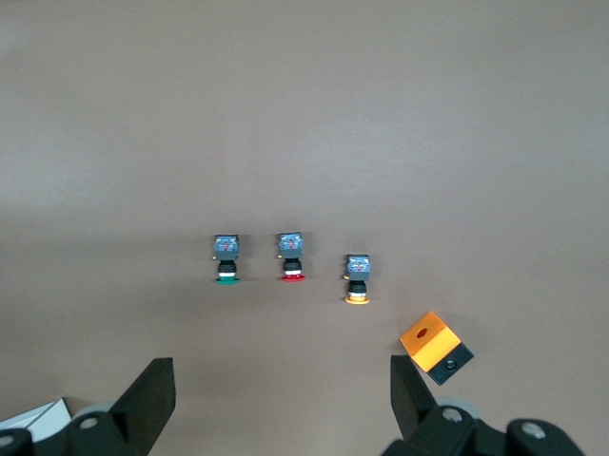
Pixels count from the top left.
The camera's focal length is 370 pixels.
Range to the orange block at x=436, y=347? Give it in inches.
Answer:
21.7 in
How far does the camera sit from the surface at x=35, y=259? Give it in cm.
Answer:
61.5 cm
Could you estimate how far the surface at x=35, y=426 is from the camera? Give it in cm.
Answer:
57.2 cm
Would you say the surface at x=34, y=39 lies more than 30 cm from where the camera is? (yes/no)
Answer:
yes
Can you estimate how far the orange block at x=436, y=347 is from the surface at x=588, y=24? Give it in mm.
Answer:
554 mm
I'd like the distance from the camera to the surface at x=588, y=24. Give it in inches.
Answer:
22.4 in
